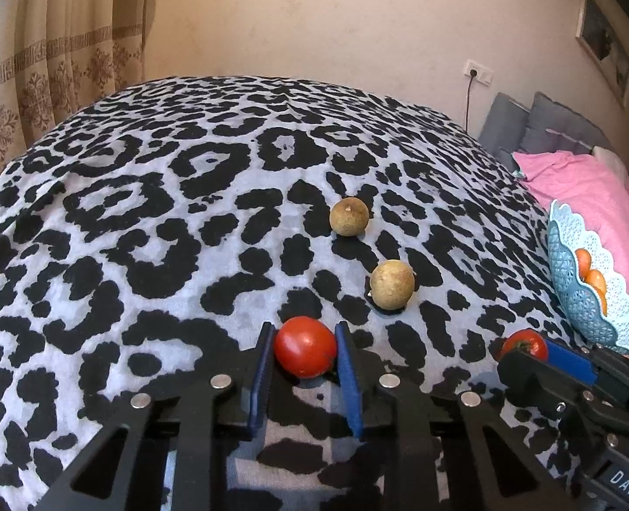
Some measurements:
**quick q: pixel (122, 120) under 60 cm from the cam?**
Yes.

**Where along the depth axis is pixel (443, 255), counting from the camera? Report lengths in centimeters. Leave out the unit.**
19.3

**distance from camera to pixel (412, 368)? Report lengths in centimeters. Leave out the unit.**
12.9

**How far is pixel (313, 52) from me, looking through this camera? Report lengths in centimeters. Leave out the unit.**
89.8

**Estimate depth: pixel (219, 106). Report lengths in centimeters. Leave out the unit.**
29.2

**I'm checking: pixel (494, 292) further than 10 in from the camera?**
No.

